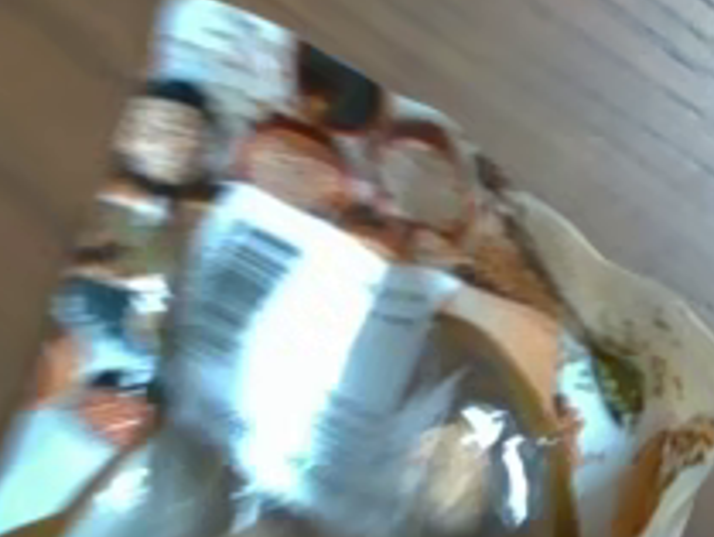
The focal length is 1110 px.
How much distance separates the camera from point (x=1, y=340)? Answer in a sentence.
From the viewpoint of this photo, point (x=1, y=340) is 0.199 m away.
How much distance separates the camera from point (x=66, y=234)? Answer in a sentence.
From the viewpoint of this photo, point (x=66, y=234) is 0.199 m away.
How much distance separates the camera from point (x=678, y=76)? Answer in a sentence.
From the viewpoint of this photo, point (x=678, y=76) is 0.201 m away.
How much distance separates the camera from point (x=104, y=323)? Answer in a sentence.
From the viewpoint of this photo, point (x=104, y=323) is 0.198 m away.
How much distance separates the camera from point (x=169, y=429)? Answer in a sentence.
From the viewpoint of this photo, point (x=169, y=429) is 0.194 m away.
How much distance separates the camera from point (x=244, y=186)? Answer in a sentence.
From the viewpoint of this photo, point (x=244, y=186) is 0.196 m away.
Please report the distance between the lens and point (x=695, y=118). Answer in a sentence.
The distance between the lens and point (x=695, y=118) is 0.201 m.
